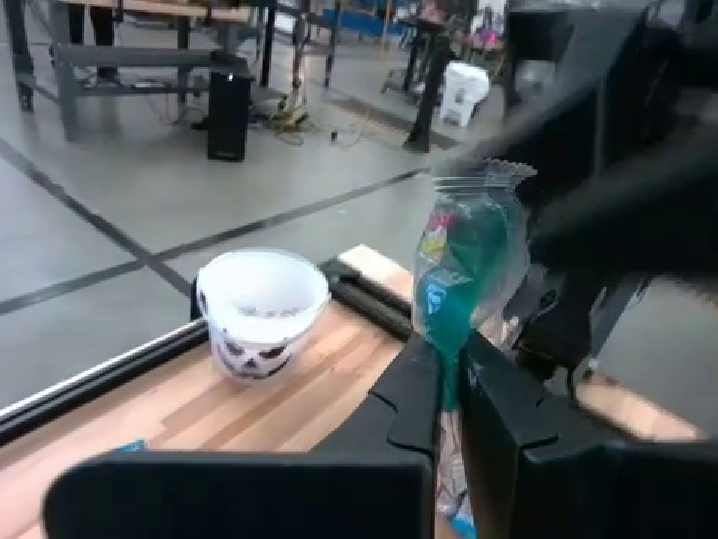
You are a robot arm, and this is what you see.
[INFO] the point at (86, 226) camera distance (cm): 241
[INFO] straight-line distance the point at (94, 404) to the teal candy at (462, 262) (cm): 56
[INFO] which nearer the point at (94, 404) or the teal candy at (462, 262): teal candy at (462, 262)
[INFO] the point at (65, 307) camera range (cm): 192
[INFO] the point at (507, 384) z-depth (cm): 8
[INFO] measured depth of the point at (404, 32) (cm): 579
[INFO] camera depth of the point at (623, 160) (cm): 14
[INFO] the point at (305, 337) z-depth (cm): 60
